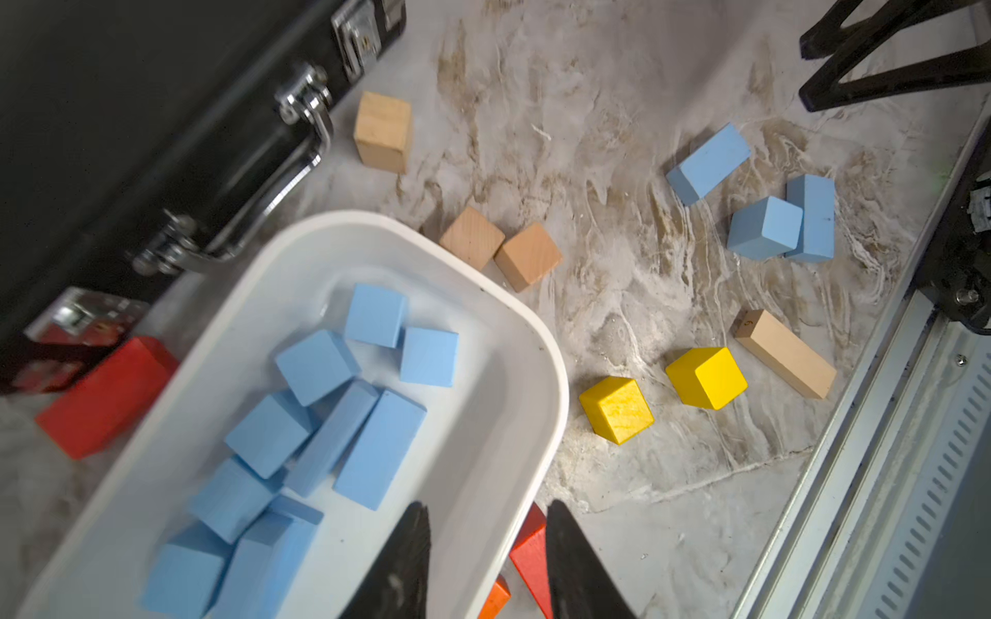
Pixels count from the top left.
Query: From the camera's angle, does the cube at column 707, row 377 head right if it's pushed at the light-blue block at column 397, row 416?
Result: no
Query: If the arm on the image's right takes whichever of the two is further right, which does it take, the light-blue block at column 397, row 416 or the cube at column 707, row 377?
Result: the cube
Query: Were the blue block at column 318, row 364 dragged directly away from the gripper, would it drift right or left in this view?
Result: left
